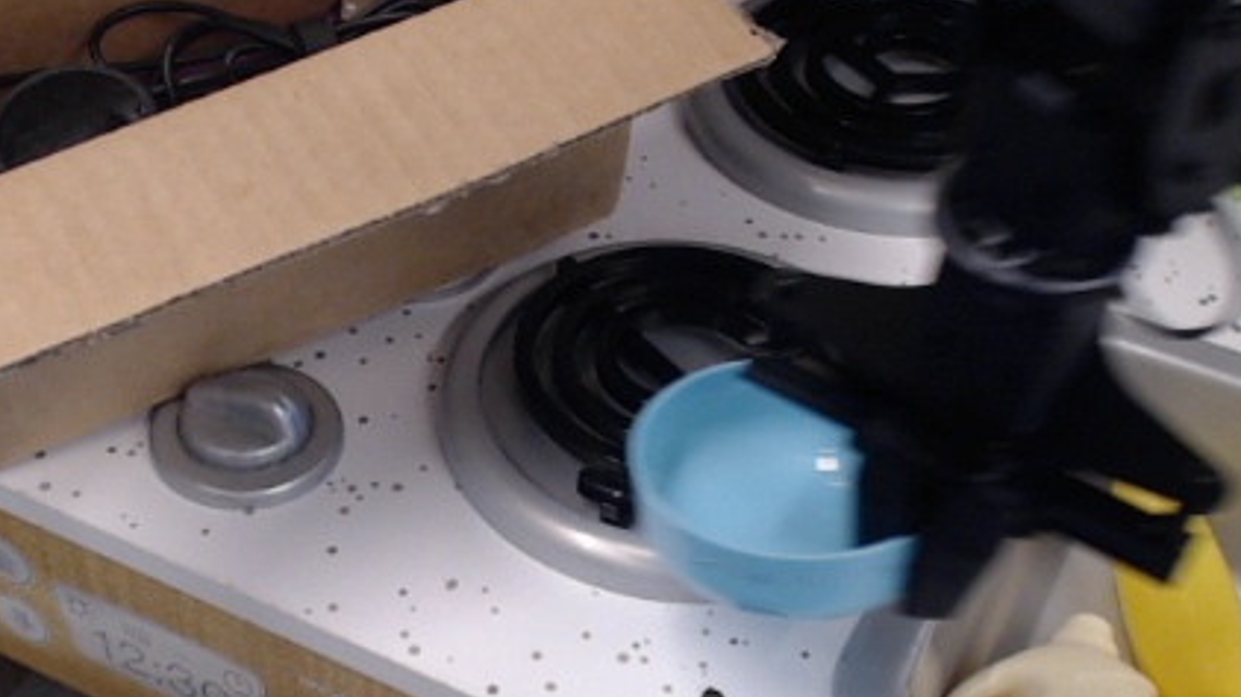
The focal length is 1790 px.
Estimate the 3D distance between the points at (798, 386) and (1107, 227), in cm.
9.1
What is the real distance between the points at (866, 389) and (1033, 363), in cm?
5.1
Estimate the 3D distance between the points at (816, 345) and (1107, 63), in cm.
10.4
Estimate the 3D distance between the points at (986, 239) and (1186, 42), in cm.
6.2
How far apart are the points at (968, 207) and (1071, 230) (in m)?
0.024
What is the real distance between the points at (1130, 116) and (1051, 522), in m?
0.106
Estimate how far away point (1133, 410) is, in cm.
36.9
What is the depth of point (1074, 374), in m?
0.375
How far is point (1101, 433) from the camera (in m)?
0.364
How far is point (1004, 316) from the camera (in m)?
0.346
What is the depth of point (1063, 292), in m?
0.328
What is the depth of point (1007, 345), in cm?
35.0
